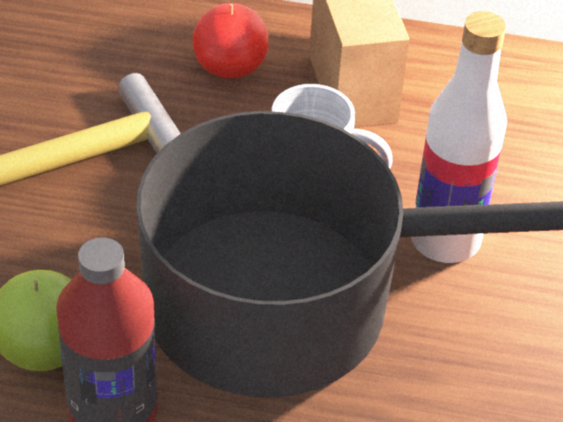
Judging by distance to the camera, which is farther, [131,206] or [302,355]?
[131,206]

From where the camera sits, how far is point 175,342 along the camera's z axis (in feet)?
3.549

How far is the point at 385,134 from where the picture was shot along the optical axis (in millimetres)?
1292

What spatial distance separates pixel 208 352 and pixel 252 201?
0.186m

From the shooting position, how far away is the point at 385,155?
119.5 centimetres

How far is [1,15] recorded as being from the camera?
1.385 meters

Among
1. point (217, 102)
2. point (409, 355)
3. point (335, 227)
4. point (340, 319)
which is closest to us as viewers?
point (340, 319)

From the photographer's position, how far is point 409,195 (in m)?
1.240

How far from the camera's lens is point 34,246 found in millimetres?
1182

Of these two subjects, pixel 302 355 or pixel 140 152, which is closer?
pixel 302 355

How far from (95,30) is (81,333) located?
19.21 inches

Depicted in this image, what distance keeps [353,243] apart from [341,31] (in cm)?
18.7

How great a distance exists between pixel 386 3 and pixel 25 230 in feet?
1.225

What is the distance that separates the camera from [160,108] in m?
1.267

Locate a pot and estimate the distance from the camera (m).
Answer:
(283, 243), 1.190 m

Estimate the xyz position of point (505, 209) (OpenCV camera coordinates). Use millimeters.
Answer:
(166, -1, 1055)

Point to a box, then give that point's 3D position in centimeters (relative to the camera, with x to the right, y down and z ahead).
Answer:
(361, 55), at (6.9, -13.4, 123.3)

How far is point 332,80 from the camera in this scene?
1277mm

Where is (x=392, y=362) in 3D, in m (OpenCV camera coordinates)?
(0.087, 0.119, 1.115)
